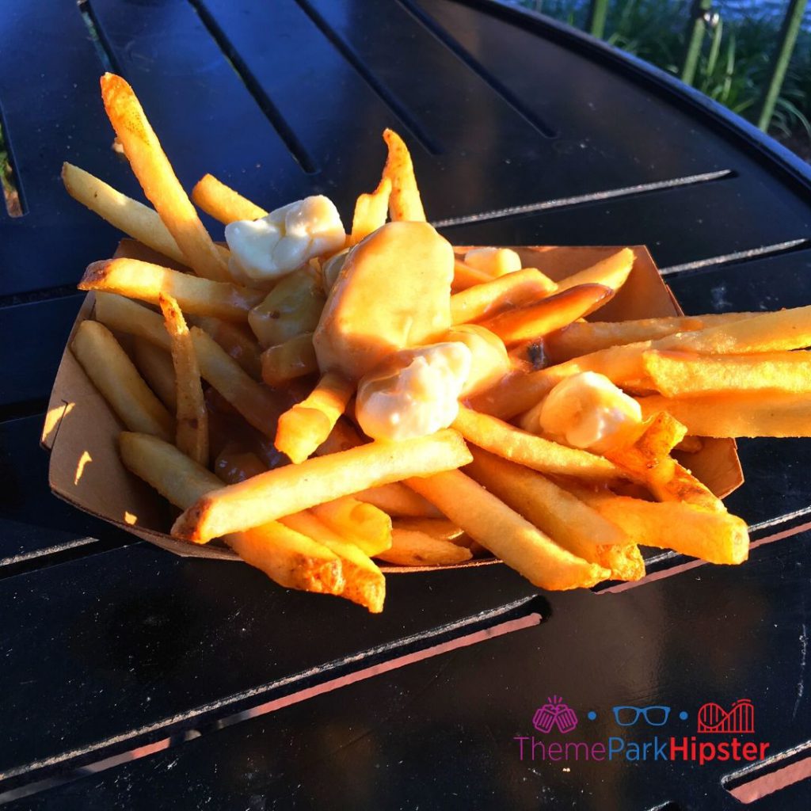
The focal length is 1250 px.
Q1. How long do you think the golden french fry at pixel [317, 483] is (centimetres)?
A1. 6.5 centimetres

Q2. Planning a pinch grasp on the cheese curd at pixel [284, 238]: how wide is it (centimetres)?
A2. 1.6 centimetres

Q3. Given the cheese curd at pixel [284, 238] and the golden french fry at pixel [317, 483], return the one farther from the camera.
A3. the cheese curd

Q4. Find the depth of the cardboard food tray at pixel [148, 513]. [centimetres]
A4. 31.8 centimetres

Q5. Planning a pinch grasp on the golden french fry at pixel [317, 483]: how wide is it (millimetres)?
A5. 9 millimetres

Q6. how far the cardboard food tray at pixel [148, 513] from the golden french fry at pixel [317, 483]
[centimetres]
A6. 6.6 centimetres

